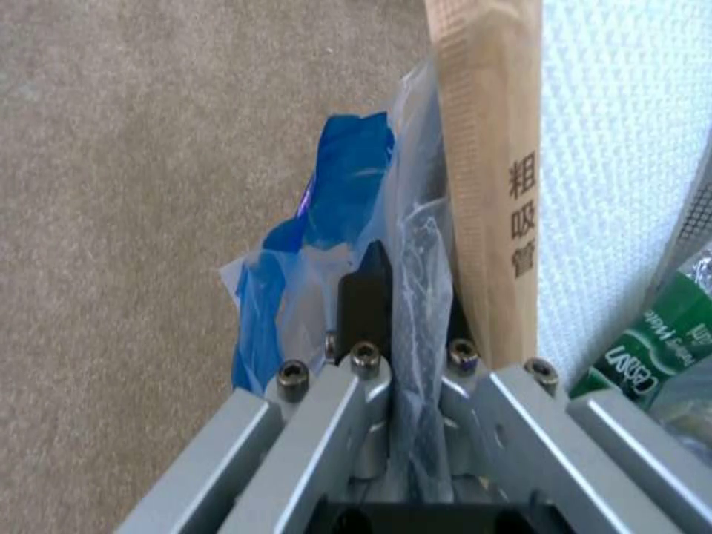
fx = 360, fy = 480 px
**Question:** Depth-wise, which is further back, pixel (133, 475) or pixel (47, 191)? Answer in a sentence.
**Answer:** Pixel (47, 191) is more distant.

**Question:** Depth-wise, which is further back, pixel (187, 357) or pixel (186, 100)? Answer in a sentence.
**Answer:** Pixel (186, 100) is more distant.

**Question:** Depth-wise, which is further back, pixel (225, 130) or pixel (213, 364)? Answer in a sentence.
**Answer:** Pixel (225, 130) is more distant.

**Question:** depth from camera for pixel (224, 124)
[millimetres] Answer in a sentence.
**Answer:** It's 430 mm away.

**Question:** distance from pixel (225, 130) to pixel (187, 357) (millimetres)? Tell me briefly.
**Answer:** 205 mm or so.

